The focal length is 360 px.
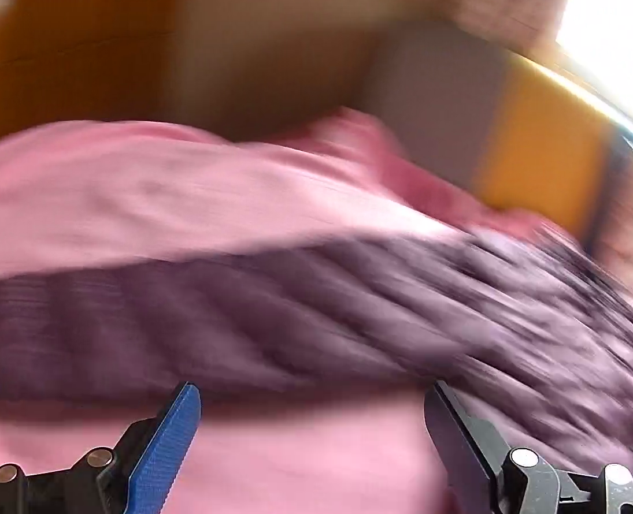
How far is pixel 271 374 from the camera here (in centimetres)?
19.8

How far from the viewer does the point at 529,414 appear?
0.629ft

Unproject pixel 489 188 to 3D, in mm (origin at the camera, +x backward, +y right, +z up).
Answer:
(-909, 483, 203)

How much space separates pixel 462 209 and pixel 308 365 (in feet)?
2.59

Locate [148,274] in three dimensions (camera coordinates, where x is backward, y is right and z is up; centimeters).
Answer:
(-24.0, -12.2, -1.0)

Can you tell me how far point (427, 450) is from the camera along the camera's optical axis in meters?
0.18

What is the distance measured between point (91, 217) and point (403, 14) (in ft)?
3.57

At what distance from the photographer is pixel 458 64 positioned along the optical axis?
0.82 meters

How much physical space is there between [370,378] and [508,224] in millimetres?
810

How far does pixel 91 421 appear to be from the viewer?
15.7cm

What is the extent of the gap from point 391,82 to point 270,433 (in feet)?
3.02

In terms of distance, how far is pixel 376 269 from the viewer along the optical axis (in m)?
0.29

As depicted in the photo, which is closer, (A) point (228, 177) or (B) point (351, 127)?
(A) point (228, 177)

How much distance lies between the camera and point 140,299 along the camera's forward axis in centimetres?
21.9

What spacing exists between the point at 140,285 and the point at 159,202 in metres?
0.15

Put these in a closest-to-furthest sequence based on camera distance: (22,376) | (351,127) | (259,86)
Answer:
(22,376)
(351,127)
(259,86)

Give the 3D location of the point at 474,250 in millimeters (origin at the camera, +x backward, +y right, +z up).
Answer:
(-339, 161, 10)

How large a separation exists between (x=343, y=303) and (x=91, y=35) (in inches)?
39.64

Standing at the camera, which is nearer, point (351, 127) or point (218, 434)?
point (218, 434)

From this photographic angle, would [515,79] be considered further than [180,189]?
Yes

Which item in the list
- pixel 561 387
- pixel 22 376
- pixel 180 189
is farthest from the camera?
pixel 180 189

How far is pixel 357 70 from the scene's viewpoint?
1046 millimetres

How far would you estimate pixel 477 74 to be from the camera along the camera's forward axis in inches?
32.23
